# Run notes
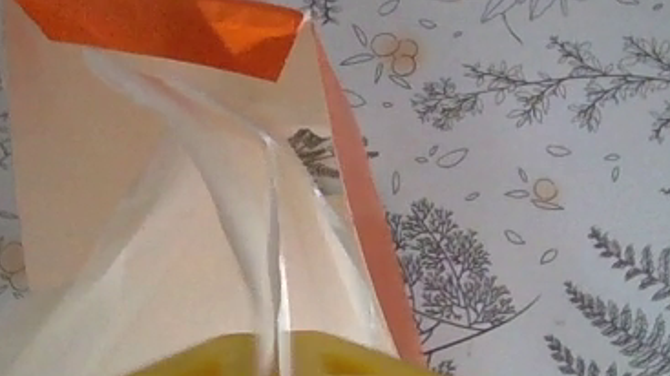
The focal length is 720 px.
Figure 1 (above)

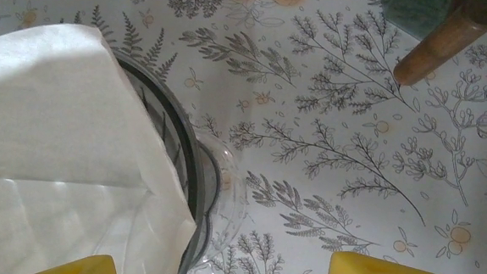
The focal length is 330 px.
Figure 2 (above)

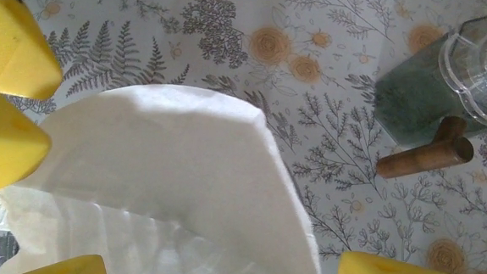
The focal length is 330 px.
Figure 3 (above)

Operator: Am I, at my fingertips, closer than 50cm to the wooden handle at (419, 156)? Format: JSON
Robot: {"answer": true}
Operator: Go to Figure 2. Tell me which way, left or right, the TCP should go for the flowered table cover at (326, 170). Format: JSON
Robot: {"answer": "right"}
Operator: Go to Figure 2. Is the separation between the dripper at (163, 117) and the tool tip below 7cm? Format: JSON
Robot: {"answer": true}
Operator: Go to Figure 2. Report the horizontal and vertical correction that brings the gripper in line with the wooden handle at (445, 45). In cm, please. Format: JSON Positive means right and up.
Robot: {"right_cm": 13.0, "up_cm": 4.3}
